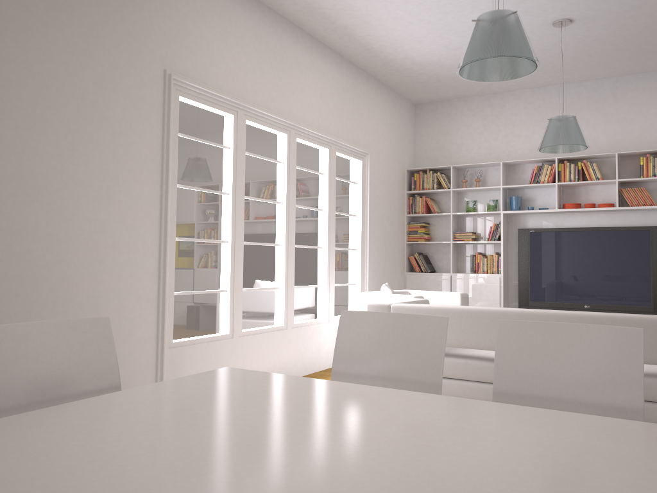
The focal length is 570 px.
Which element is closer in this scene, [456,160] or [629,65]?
[629,65]

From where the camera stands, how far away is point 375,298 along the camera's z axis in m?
5.52

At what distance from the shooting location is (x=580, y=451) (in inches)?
49.0

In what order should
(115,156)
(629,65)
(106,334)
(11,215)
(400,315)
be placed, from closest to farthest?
(106,334) < (400,315) < (11,215) < (115,156) < (629,65)

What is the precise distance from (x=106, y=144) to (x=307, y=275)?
2.69m

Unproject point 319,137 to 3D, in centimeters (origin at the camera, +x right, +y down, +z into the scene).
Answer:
(-10, -102, 601)

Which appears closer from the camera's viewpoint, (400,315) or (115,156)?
(400,315)

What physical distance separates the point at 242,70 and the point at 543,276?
15.2ft

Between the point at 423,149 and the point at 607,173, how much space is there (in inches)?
98.2

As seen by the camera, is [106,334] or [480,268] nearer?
[106,334]

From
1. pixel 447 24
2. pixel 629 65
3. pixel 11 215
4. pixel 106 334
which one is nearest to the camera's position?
pixel 106 334

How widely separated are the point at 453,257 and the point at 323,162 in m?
2.59

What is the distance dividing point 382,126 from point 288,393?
6002 mm

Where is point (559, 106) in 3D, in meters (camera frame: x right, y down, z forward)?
(3.01, -1.67, 7.43)

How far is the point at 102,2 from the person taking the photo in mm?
3701

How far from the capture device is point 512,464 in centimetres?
116

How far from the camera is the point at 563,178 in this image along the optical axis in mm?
7061

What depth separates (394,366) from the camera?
225cm

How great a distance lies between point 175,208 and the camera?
4.23 meters

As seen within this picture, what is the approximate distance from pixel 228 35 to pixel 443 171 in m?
4.20

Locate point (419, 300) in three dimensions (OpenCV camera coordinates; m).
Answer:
(0.72, 0.51, 4.47)

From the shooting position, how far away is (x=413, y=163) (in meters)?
8.33

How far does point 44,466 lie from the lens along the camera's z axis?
1.11m
